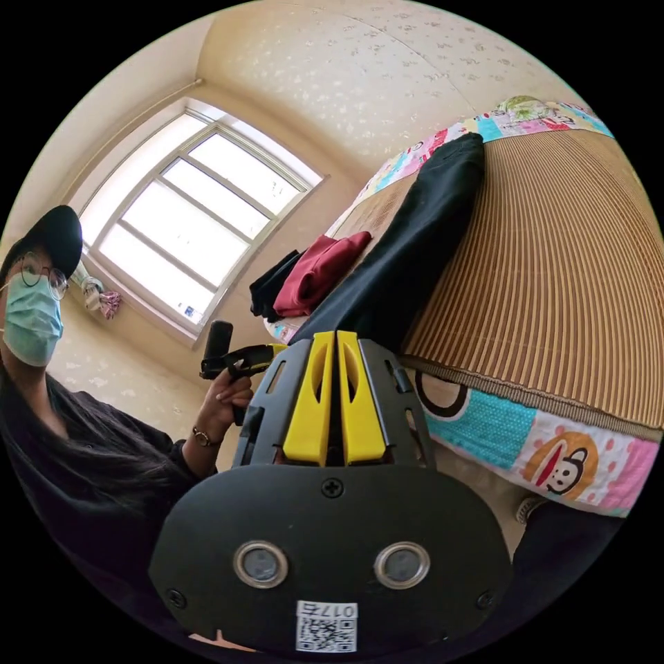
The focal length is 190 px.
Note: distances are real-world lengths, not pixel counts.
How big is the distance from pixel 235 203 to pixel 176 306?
0.985 m

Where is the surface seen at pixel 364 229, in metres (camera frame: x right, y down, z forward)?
(0.105, -0.370, 0.591)

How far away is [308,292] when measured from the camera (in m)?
0.470

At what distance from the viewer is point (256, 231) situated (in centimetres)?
140.9

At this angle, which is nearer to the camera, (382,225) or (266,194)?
(382,225)

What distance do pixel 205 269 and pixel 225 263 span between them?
0.565 feet

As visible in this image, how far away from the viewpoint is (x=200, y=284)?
128.2 centimetres

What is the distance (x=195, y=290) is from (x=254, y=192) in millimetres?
990

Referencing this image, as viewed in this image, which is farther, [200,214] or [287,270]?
[200,214]

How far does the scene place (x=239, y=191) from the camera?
1.257 metres

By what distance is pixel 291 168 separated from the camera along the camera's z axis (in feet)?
4.499

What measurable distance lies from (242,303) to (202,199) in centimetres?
101.8

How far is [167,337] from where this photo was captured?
3.759ft

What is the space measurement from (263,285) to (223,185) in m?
1.422

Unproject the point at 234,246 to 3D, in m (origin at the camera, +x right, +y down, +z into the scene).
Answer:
(-0.809, -0.756, 1.355)

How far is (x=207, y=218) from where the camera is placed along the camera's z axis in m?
1.202

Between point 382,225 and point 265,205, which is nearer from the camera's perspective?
point 382,225

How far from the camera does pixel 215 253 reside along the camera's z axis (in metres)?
1.301

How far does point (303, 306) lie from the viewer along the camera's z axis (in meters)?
0.476

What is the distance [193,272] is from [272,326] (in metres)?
1.068

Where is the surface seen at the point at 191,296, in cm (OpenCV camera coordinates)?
(-113.4, -34.1, 127.2)
